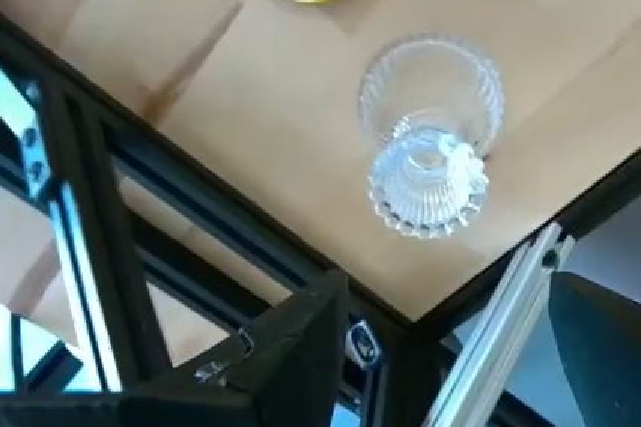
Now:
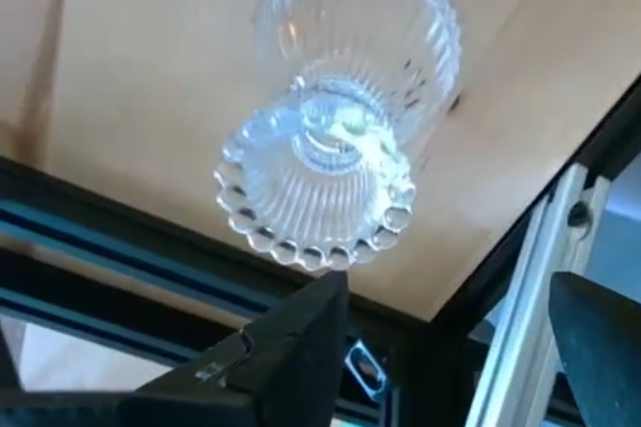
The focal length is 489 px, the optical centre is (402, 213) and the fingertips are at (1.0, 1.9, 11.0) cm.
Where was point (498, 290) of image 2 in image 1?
[474, 308]
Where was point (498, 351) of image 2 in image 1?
[467, 356]
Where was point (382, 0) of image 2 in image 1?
[458, 79]
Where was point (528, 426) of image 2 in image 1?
[476, 425]
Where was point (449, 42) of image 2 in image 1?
[496, 117]
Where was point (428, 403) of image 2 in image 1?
[408, 385]
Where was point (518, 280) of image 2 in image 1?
[495, 299]
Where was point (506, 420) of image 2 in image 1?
[461, 416]
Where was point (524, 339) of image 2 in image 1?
[490, 349]
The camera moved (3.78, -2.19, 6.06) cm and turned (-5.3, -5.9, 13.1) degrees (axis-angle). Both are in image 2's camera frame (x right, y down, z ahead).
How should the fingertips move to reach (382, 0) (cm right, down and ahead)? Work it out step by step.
In image 1: (458, 79)
Lens distortion: small
Corrected for the turn = (458, 79) rotated by (5.3, 5.9, -13.1) degrees = (473, 11)
Parallax in x = 473 - 382 = 91 px
Pixels from centre = 473 - 402 = 71 px
Depth = (focal length * move right - pixels from centre * move ahead) / parallax = (489 * 3.78 - 71 * 6.06) / 91 = (1848.42 - 430.26) / 91 = 1418.16 / 91 = 15.6 cm
Right of the camera = (x - centre x) * depth / focal length = (382 - 402) * 15.6 / 489 = -0.6 cm
Down from the camera = (y - centre y) * depth / focal length = (0 - 213) * 15.6 / 489 = -6.8 cm
Offset = (right, down, depth) - fingertips = (-0.6, -6.8, 15.6) - (1.0, 1.9, 11.0) = (-1.6, -8.7, 4.6) cm
Between the fingers? no
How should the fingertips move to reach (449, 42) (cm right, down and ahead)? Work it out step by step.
In image 1: (496, 117)
Lens distortion: small
Corrected for the turn = (496, 117) rotated by (5.3, 5.9, -13.1) degrees = (521, 41)
Parallax in x = 521 - 449 = 72 px
Pixels from centre = 521 - 402 = 119 px
Depth = (focal length * move right - pixels from centre * move ahead) / parallax = (489 * 3.78 - 119 * 6.06) / 72 = (1848.42 - 721.14) / 72 = 1127.28 / 72 = 15.7 cm
Right of the camera = (x - centre x) * depth / focal length = (449 - 402) * 15.7 / 489 = 1.5 cm
Down from the camera = (y - centre y) * depth / focal length = (42 - 213) * 15.7 / 489 = -5.5 cm
Offset = (right, down, depth) - fingertips = (1.5, -5.5, 15.7) - (1.0, 1.9, 11.0) = (0.5, -7.4, 4.7) cm
Between the fingers? no
